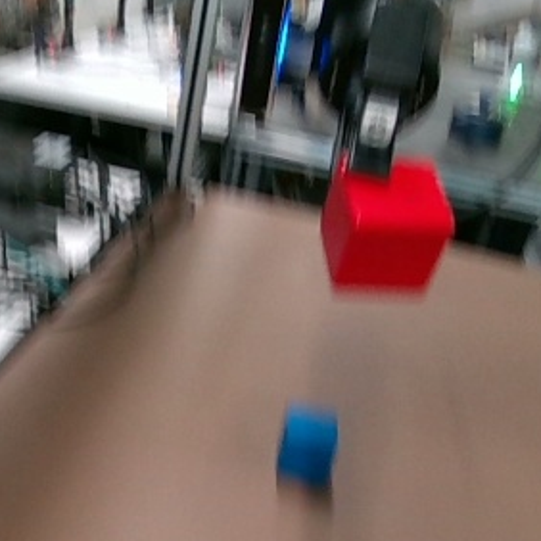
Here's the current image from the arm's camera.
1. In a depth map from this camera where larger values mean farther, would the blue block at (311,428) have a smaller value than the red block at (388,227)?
no
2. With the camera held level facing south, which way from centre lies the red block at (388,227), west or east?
west
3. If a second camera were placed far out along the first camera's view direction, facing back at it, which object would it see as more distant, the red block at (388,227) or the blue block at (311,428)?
the red block
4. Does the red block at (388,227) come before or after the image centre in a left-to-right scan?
after
